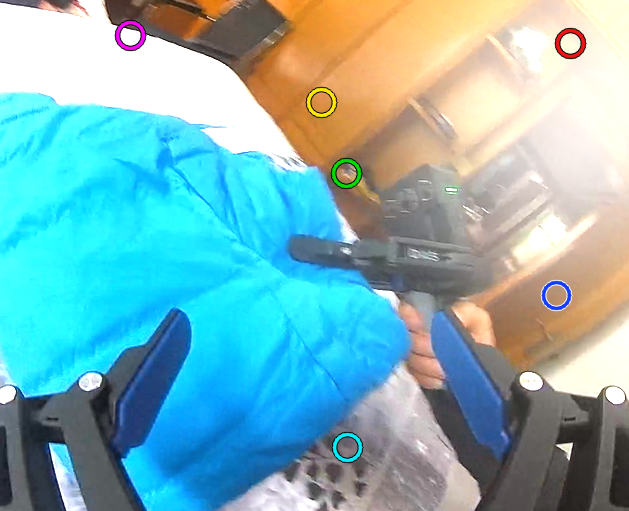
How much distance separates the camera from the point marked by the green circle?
163.9 centimeters.
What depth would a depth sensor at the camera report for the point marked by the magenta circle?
46.8 centimeters.
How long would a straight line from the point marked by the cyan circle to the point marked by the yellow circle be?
151.9 centimeters.
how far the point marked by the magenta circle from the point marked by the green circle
127.9 centimeters.
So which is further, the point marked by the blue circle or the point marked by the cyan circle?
The point marked by the blue circle.
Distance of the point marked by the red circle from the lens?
110.3 centimeters.
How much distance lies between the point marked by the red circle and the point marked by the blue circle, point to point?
138.3 centimeters.
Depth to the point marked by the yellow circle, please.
151.9 centimeters.
